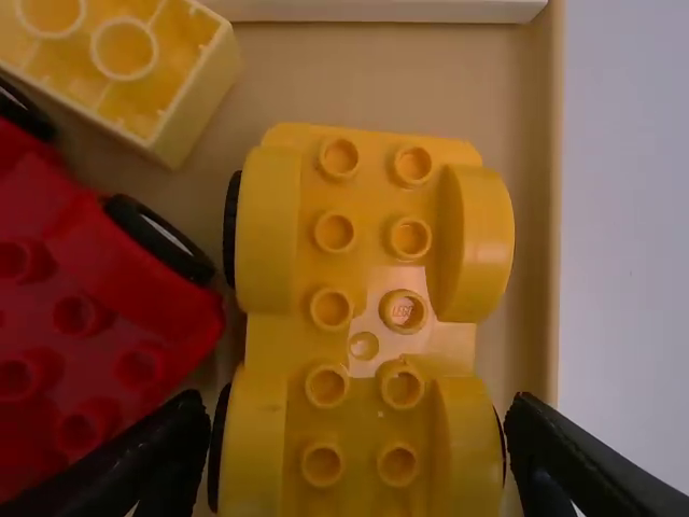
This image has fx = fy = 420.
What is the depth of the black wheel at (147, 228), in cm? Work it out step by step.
Actual span ≈ 2.7 cm
Opposite edges: (107, 197), (213, 279)
Apparent span = √((213 - 107)² + (279 - 197)²) = 134 px
Depth = focal length · actual span / apparent span = 420 · 2.7 / 134 = 8.5 cm
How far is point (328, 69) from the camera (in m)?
0.112
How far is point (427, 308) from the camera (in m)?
0.093
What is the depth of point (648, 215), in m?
0.126
